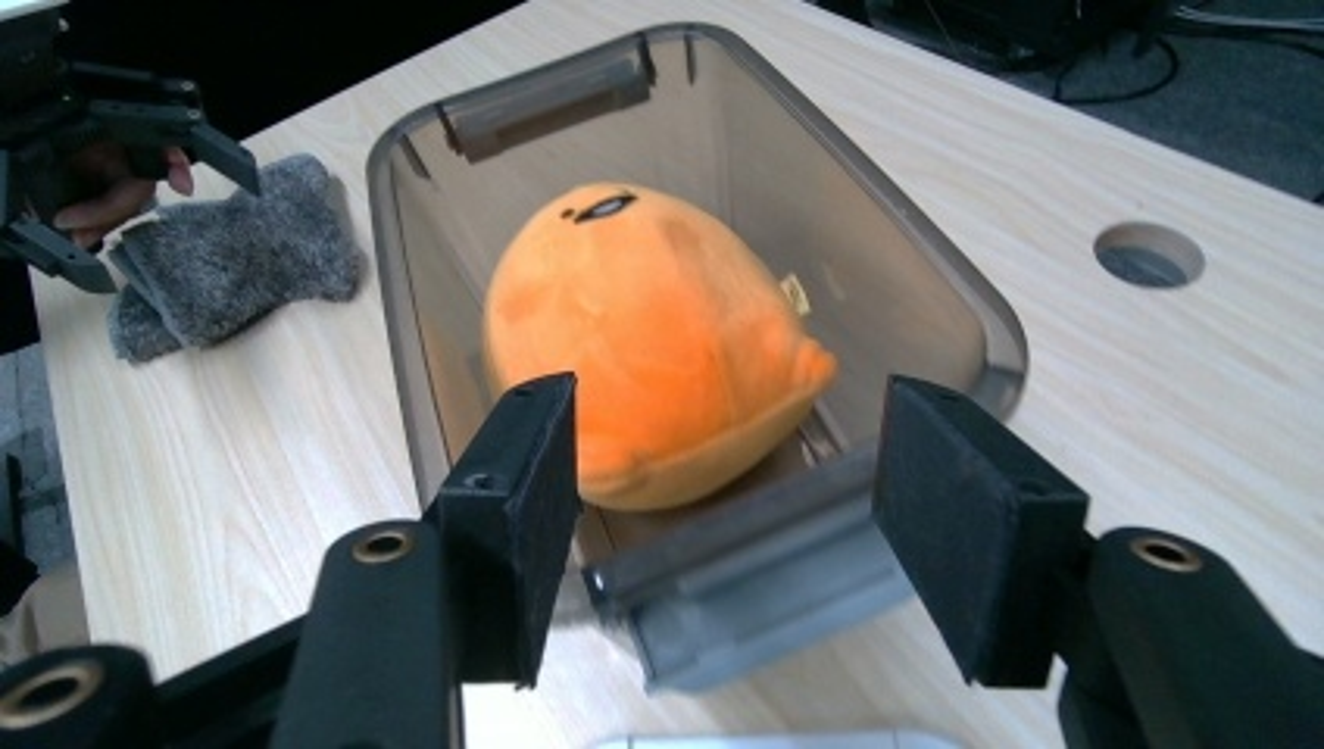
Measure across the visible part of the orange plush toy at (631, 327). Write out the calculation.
Physical size ≈ 13.3 cm
Edge pixels: (540, 210), (743, 471)
Apparent size = √((743 − 540)² + (471 − 210)²) = 331 px
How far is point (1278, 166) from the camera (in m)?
1.27
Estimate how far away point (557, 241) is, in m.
0.26
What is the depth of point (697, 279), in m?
0.24
